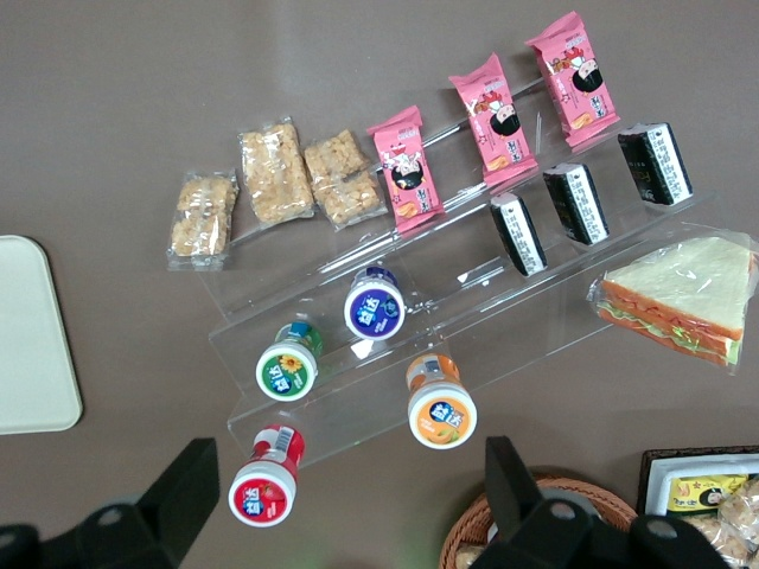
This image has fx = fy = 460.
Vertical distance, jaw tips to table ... 16.8 in
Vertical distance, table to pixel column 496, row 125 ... 2.6 in
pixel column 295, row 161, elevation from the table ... 1.3 in
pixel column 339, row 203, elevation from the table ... 2.1 in
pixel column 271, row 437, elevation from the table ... 6.7 in
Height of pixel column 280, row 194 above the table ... 1.5 in
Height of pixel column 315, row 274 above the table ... 0.0 in
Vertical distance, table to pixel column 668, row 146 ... 5.6 in
